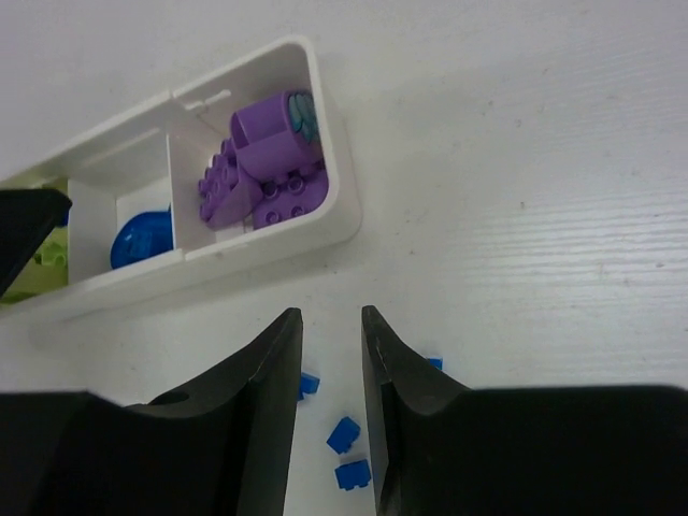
Relative to the blue brick at column 347, row 430, the white three-compartment plastic tray at column 142, row 161 is on the left in the image.
The white three-compartment plastic tray at column 142, row 161 is the target; the vertical direction the blue brick at column 347, row 430 needs to travel in the image is up.
